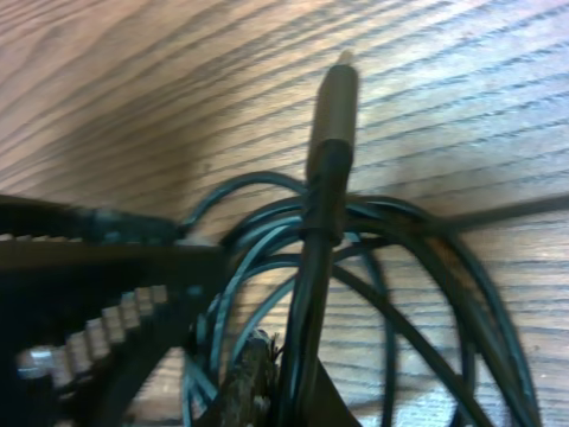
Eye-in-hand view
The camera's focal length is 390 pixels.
<question>Give the 3D distance separating the surface at <504, 147> and the surface at <298, 134>. Give it in cm. No need to be exact. Format: JSON</question>
<answer>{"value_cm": 7}</answer>
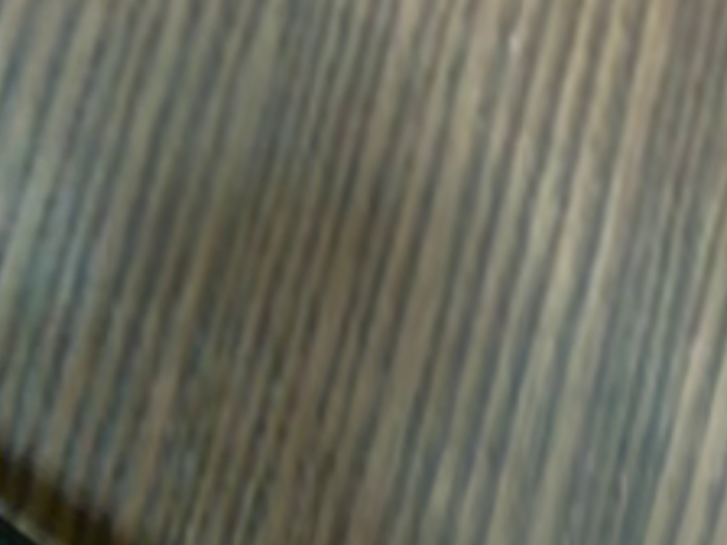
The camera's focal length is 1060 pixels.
<question>Give the 3D distance separating the surface at <118, 261> and the surface at <355, 30>. Give it in cm. No need to be exact. Format: JSON</question>
<answer>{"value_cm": 3}</answer>
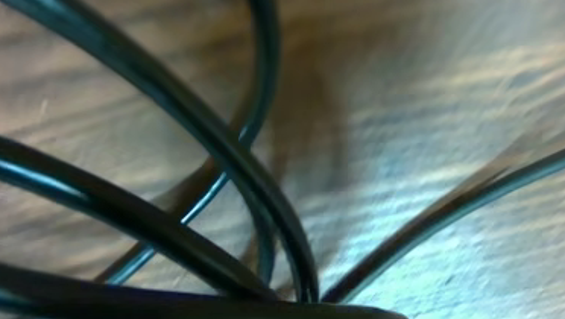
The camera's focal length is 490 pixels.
<question>Give the 3D distance separating the surface at <509, 135> and the surface at <333, 236>. Give it in cm. No need to be exact. Format: JSON</question>
<answer>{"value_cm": 5}</answer>
